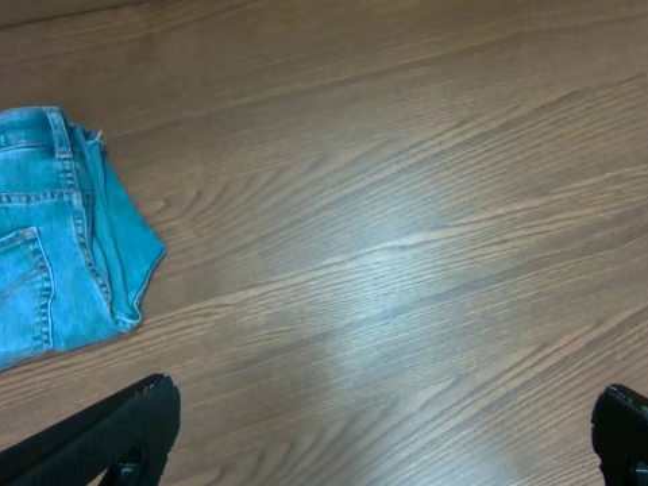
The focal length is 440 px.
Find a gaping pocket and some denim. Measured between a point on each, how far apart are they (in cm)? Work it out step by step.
Gaping pocket: pixel (4, 289), depth ~ 40.5 cm
Denim: pixel (58, 247), depth ~ 40.4 cm
Offset in the image plane ~ 6.4 cm
Depth offset = 40.5 - 40.4 = 0.1 cm
Distance = sqrt(offset in the image plane**2 + depth offset**2) = sqrt(6.4**2 + 0.1**2) = 6.4 cm
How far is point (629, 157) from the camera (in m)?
0.56
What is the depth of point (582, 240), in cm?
52.8
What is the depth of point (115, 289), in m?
0.42
